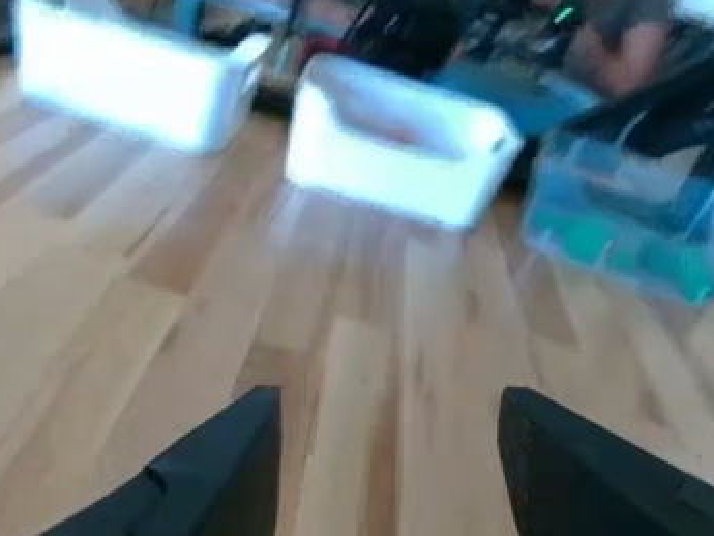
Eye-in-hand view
### So is the point at (404, 81) further from the camera than 1600 mm, would you say?
no

### How far is the point at (390, 489) from me, looking through this camera? (in mm)
around 306 mm

### Do you think the point at (425, 73) or the point at (485, 307) is closer to the camera?
the point at (485, 307)

### Compute the norm of the vector from the point at (325, 116) to the point at (425, 73). (in mm)
around 207 mm

### Depth of the point at (325, 116) from the viewer? (in mm)
around 551 mm

### Which is the more distant of the point at (514, 152) and the point at (259, 106)?
the point at (259, 106)

### The point at (259, 106) from the point at (485, 307), distance? (in mm)
around 371 mm

### Give the 3D distance separating the point at (514, 152) and the point at (404, 81). (in mm)
around 155 mm

